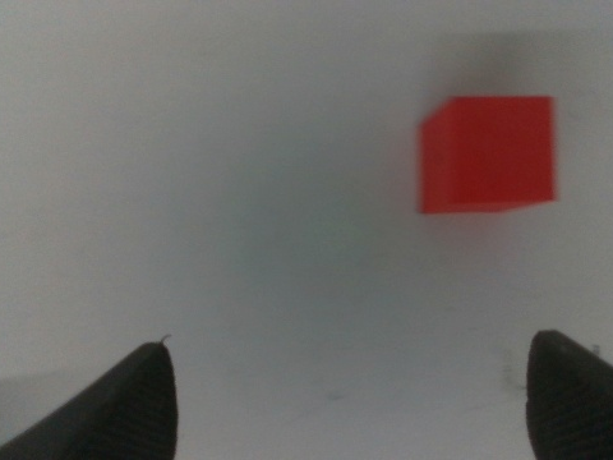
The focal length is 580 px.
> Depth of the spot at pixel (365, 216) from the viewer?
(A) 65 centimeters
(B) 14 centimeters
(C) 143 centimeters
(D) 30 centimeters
D
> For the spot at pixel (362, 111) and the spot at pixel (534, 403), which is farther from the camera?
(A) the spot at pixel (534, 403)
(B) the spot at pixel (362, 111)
B
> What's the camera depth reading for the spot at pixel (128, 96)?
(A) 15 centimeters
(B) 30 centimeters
B
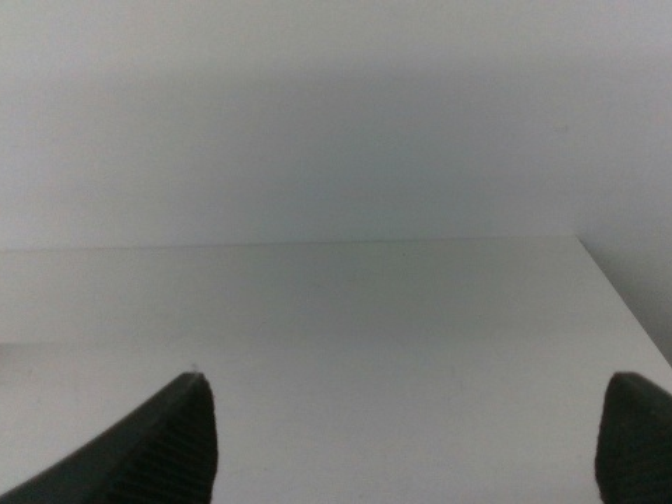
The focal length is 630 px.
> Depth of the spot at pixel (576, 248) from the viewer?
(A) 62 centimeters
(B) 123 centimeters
A
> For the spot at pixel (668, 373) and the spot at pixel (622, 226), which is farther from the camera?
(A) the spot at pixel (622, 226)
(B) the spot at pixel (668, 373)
A
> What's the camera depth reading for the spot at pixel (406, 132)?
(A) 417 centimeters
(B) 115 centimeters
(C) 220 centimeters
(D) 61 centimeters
D
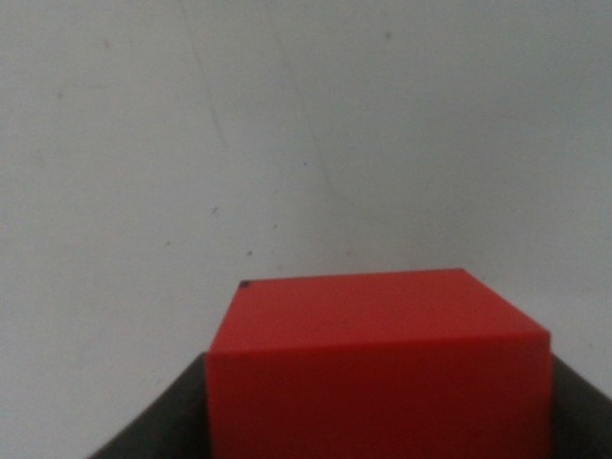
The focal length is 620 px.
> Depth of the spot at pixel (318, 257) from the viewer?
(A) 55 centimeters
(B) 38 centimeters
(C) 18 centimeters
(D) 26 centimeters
C
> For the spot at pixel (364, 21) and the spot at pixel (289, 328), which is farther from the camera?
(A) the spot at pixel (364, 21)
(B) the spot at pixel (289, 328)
A
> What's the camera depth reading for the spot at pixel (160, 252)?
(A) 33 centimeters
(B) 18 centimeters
B
